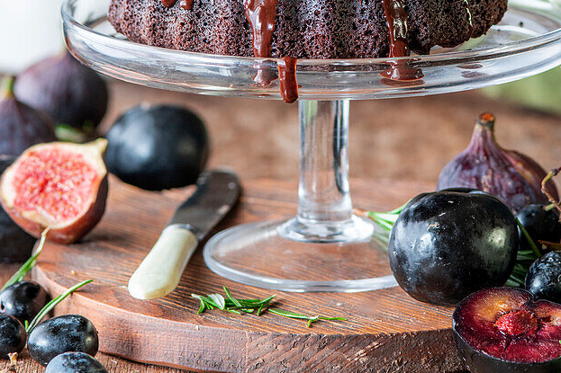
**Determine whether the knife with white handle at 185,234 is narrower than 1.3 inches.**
Yes.

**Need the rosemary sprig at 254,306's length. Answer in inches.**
Roughly 2.5 inches at its longest.

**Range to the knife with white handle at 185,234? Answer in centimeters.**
76.2 centimeters from the camera.

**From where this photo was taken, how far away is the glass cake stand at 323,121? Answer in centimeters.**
About 78.1 centimeters.

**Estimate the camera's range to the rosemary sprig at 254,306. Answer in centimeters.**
Close to 70.8 centimeters.

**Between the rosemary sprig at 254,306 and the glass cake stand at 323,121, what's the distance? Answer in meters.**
The distance is about 0.107 meters.

